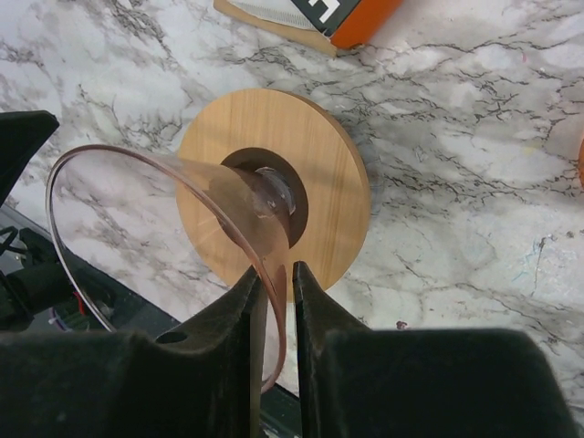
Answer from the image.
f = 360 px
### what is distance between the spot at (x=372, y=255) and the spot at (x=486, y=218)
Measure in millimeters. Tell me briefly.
Roughly 88 millimeters.

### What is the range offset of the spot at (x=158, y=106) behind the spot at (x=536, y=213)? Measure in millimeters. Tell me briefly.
Looks like 116 millimeters.

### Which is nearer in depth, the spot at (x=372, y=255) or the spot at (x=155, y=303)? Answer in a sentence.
That would be the spot at (x=372, y=255).

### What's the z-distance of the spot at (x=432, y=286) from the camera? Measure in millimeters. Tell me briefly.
Estimated at 277 millimeters.

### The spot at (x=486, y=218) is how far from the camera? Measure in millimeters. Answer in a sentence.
That's 246 millimeters.

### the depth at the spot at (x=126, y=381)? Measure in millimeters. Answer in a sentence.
It's roughly 35 millimeters from the lens.

